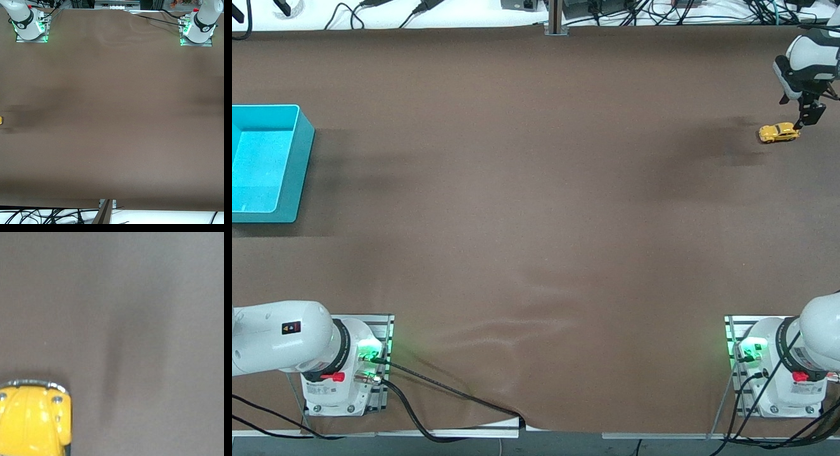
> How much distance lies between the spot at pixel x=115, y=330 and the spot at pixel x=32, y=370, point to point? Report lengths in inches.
2.1 inches
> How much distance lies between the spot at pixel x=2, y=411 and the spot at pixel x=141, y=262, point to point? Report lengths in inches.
4.4 inches
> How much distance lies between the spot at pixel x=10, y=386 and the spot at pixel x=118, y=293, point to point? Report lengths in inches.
3.2 inches
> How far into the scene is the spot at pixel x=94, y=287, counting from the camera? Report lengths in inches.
8.3 inches
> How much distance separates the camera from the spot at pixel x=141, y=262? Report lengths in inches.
8.4 inches
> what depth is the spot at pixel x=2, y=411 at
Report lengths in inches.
7.6 inches
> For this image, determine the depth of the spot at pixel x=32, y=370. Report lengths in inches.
8.4 inches
